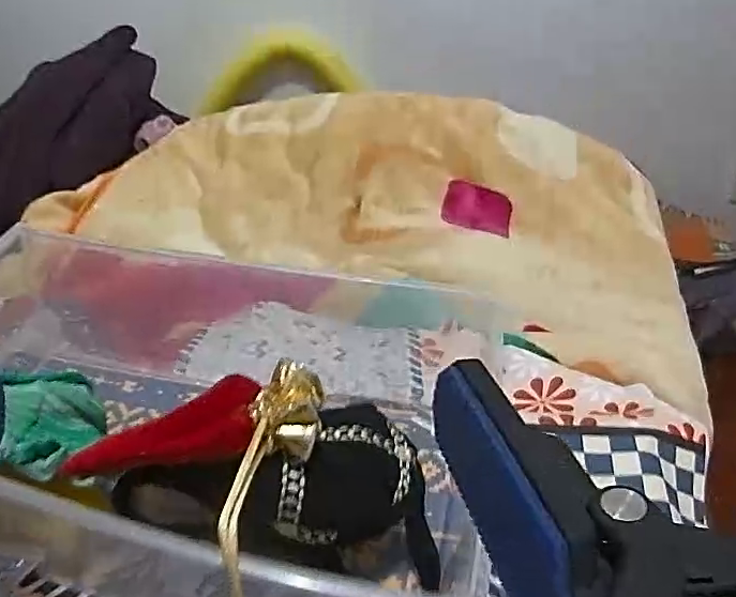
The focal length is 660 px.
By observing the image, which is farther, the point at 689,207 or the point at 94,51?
the point at 689,207

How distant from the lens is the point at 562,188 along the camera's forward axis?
79.8cm

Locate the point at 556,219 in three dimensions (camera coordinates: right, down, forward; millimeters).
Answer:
(228, -87, 770)

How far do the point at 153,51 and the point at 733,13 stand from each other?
149.7 centimetres

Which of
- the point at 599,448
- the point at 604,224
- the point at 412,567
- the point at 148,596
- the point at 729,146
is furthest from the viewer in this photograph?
the point at 729,146

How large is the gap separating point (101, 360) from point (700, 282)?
1342mm

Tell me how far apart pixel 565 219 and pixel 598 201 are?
64 millimetres

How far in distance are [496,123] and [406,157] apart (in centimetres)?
13.7

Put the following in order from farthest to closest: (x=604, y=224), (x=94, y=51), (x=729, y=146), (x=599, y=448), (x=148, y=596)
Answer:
(x=729, y=146)
(x=94, y=51)
(x=604, y=224)
(x=599, y=448)
(x=148, y=596)

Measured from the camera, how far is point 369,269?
62.1 centimetres

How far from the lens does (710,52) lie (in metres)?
1.430

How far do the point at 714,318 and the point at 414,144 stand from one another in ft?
3.112

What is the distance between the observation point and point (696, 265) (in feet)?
4.428

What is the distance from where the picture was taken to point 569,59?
1.478 meters

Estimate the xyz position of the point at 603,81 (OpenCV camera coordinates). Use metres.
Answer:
(0.601, -0.500, 1.502)

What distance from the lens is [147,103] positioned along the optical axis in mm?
958

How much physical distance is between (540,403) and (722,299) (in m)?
1.162

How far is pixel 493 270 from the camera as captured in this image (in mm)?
660

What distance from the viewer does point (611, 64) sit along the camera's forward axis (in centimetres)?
147.5

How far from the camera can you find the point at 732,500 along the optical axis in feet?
3.639

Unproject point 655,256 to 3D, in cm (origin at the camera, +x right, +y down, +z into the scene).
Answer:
(35.4, -3.9, 75.7)

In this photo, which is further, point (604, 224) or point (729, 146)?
point (729, 146)

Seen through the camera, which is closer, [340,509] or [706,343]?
[340,509]
